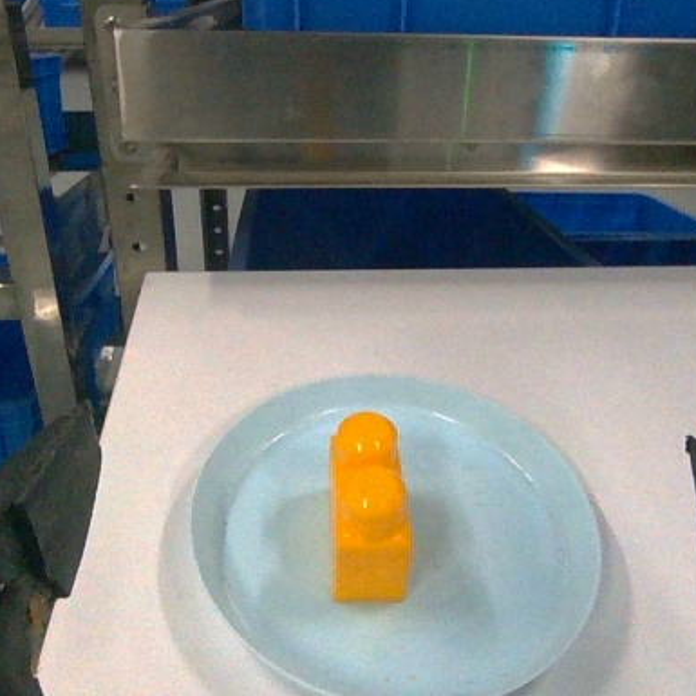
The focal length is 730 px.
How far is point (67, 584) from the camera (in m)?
0.091
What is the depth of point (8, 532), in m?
0.077
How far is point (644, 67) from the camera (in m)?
0.463
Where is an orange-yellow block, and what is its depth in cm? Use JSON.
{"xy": [369, 492], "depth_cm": 28.7}
